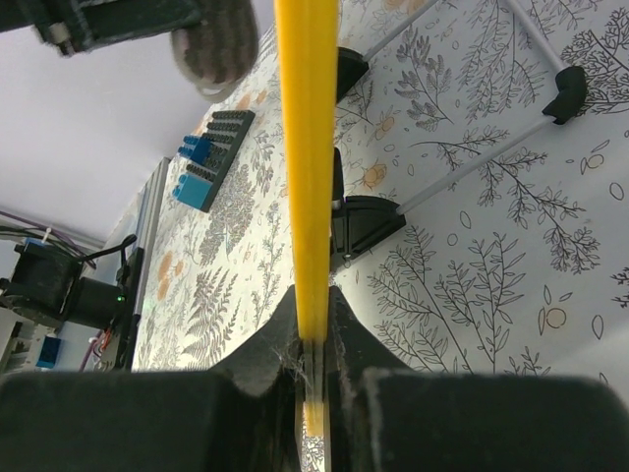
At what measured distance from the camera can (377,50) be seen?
328 millimetres

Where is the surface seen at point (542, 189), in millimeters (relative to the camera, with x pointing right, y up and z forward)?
(97, 20, 179)

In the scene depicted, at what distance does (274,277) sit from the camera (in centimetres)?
32.0

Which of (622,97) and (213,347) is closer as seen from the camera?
(622,97)

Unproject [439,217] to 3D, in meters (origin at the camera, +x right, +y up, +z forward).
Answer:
(0.064, 0.009, 0.217)

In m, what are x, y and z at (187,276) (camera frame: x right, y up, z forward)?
(-0.139, -0.045, 0.463)

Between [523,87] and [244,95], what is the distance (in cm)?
40.5

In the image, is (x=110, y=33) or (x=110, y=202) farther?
(x=110, y=202)

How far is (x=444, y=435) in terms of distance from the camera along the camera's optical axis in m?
0.031

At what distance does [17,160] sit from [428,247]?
0.801 metres

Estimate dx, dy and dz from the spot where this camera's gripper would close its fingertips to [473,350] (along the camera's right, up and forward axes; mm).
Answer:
(66, -28, 26)

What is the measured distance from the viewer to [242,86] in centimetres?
57.6

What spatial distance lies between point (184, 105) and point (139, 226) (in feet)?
0.713

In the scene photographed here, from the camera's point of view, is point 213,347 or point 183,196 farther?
point 183,196

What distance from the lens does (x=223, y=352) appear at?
338 millimetres

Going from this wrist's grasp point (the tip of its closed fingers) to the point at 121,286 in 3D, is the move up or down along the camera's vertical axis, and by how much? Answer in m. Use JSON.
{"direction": "down", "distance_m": 0.052}

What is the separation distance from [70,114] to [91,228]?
28.0cm

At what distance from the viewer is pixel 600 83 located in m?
0.177

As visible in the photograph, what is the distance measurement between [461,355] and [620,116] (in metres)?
0.114

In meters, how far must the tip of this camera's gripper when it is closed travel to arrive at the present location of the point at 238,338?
0.197

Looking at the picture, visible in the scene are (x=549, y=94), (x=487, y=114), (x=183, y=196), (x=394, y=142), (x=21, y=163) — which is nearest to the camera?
(x=549, y=94)

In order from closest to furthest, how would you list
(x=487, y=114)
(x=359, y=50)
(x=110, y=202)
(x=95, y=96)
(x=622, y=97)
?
(x=622, y=97) < (x=487, y=114) < (x=359, y=50) < (x=95, y=96) < (x=110, y=202)

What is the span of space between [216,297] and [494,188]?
0.871ft

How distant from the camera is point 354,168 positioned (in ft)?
0.964

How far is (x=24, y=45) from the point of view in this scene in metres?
0.605

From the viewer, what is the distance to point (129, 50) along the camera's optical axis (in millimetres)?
628

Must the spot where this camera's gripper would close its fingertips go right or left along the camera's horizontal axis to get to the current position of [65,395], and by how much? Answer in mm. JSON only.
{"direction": "left", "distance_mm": 20}
